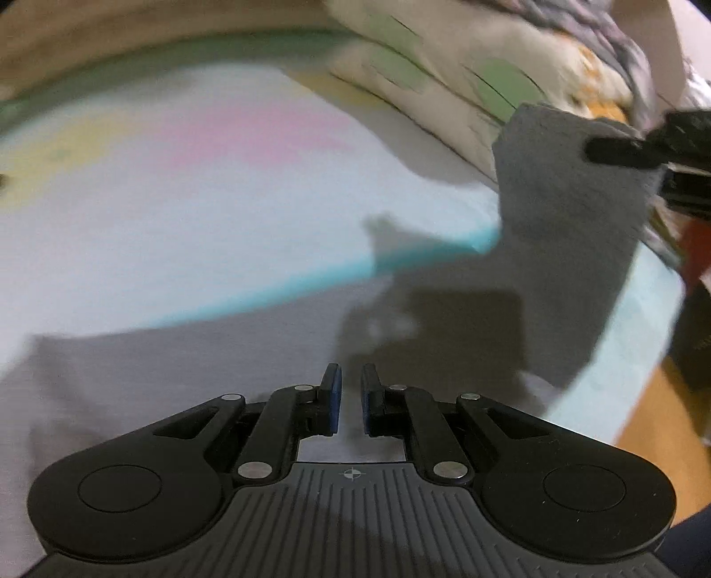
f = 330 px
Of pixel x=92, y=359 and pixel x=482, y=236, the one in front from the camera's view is pixel x=92, y=359.
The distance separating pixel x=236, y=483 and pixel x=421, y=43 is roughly 22.7 inches.
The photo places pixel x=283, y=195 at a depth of 13.4 inches.
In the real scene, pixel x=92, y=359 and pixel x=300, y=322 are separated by 6.4 inches, point to point.
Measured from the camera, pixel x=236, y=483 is 2.2 inches away.
